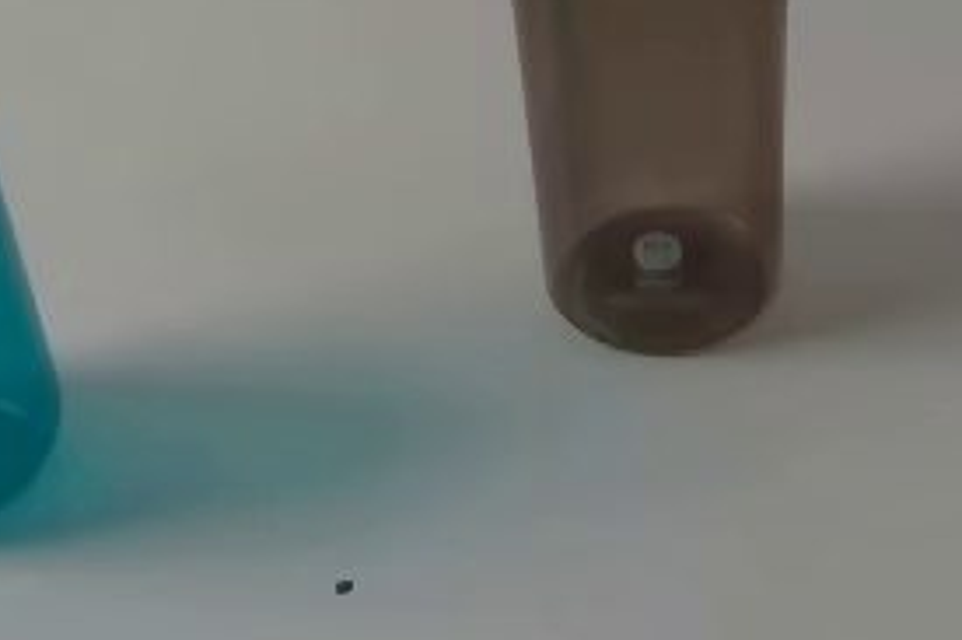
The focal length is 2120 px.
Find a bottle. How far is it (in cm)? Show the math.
Pixel: (634, 33)
Edges: (515, 27), (785, 27)
Apparent size = 785 - 515 = 270 px
True size: about 5.8 cm
Depth = focal length * true size / apparent size = 2120 * 5.8 / 270 = 45.5 cm
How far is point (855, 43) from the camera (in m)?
0.609
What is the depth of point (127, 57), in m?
0.611
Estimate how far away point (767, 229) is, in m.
0.503
